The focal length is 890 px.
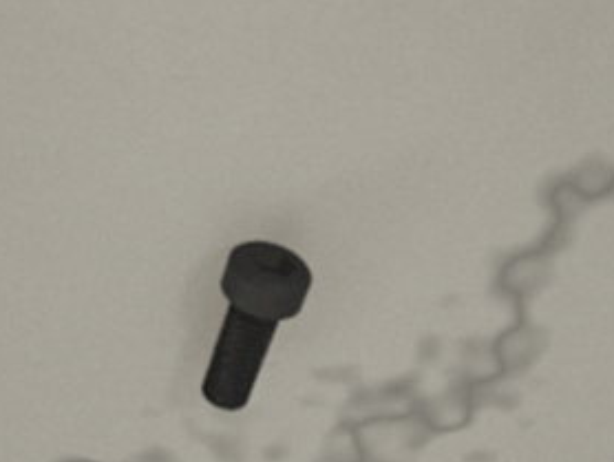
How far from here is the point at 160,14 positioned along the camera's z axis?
0.112 meters

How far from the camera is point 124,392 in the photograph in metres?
0.142

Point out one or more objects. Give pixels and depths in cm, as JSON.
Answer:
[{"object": "bolt", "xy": [252, 317], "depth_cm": 12.5}]

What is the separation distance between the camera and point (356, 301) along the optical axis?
13.8cm

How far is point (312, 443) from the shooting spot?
153mm

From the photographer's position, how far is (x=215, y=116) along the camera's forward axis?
11.9 cm
